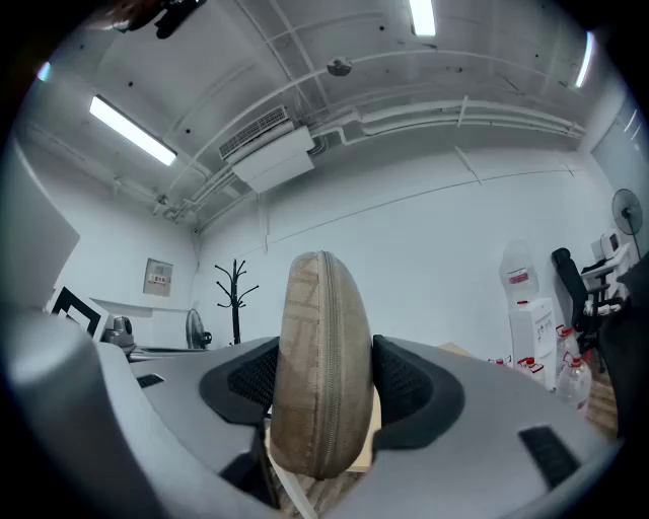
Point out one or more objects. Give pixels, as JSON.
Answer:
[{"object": "tan zippered case", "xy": [321, 336]}]

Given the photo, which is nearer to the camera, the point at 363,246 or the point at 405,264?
the point at 405,264

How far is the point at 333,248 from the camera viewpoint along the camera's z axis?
5.608 ft

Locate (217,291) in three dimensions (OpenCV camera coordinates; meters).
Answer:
(-1.843, 0.520, 2.239)

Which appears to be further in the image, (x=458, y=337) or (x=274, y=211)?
(x=274, y=211)

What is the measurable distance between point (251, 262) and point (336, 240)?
4.197ft

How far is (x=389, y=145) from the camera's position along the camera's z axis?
187.0 cm

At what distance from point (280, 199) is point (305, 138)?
1025 mm

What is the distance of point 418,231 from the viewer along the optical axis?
143.0 centimetres

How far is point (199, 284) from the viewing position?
2.509m

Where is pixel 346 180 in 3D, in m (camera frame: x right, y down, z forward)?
(0.257, -1.075, 1.929)

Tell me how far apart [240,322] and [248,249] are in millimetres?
1076

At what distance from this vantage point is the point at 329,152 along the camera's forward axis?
87.64 inches

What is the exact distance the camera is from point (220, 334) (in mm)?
1990

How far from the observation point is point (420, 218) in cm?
145.7

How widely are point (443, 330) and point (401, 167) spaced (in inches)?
76.08

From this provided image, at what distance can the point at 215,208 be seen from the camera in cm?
261.1

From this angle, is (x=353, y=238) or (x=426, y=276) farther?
(x=353, y=238)
